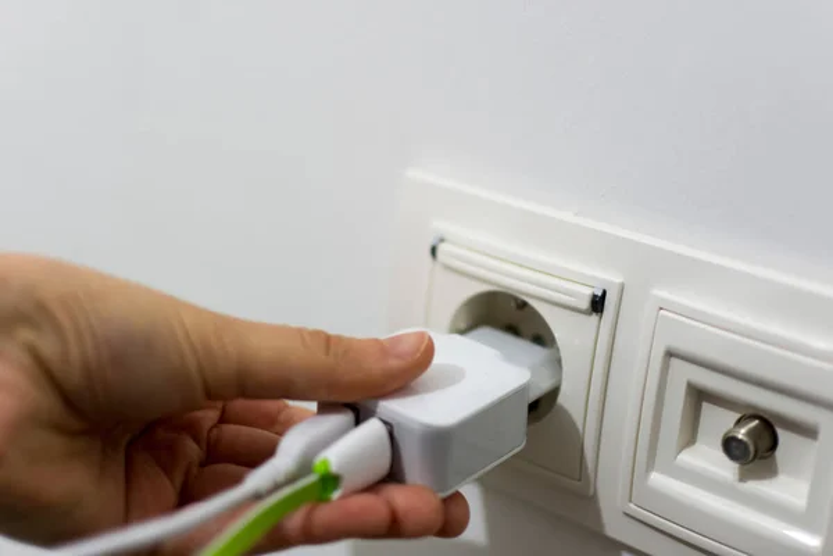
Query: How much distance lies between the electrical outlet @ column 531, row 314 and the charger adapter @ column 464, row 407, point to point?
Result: ~6.1 cm
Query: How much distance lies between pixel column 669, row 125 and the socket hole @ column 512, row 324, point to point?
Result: ~8.5 cm
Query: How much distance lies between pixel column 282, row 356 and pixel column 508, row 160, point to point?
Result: ~8.4 cm
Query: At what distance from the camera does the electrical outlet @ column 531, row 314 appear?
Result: ~40.3 cm
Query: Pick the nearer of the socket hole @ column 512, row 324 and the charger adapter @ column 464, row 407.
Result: The charger adapter
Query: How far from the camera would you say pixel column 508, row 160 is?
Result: ~38.4 cm
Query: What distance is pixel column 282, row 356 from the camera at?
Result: ~36.3 cm
